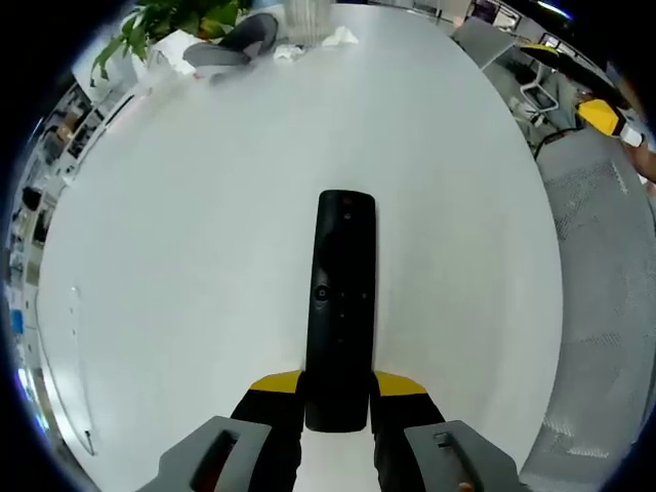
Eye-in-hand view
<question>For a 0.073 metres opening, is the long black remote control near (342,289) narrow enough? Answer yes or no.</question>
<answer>yes</answer>
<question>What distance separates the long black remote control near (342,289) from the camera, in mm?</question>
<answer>113 millimetres</answer>
